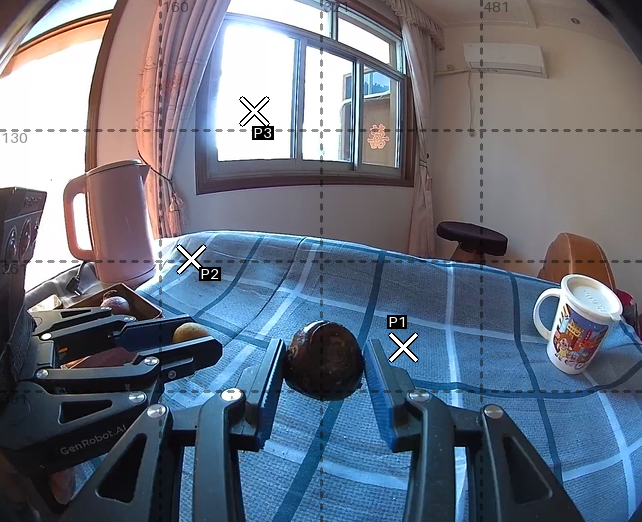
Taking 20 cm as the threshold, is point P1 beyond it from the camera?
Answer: Yes.
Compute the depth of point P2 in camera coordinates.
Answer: 44.0 cm.
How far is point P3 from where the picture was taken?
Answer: About 123.0 cm from the camera.
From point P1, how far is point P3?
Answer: They're about 142.5 cm apart.
